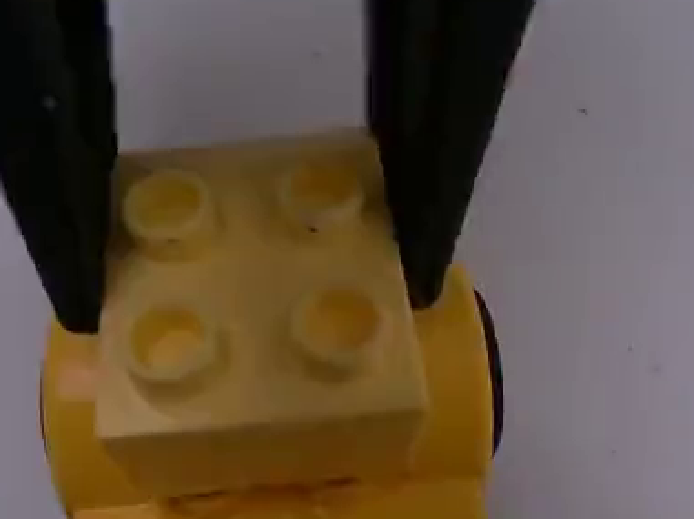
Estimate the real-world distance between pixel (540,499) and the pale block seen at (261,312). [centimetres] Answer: 6.0 cm or so.
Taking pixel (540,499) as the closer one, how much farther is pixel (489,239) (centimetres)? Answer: About 3.2 cm further away.
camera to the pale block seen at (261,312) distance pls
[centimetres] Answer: Somewhere near 7.4 cm.
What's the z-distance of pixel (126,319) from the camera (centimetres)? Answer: That's 7.3 cm.
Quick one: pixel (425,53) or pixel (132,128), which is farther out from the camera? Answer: Pixel (132,128) is the more distant one.
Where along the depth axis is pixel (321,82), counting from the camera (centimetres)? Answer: Depth: 17.0 cm.
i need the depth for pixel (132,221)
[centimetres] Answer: About 7.7 cm.
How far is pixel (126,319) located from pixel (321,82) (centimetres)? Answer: Roughly 10.9 cm.
